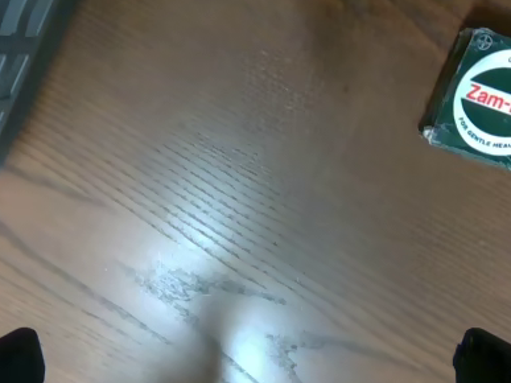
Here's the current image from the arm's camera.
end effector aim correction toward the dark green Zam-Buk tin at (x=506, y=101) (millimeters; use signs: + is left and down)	-141, -21
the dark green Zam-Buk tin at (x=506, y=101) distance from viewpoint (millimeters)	228
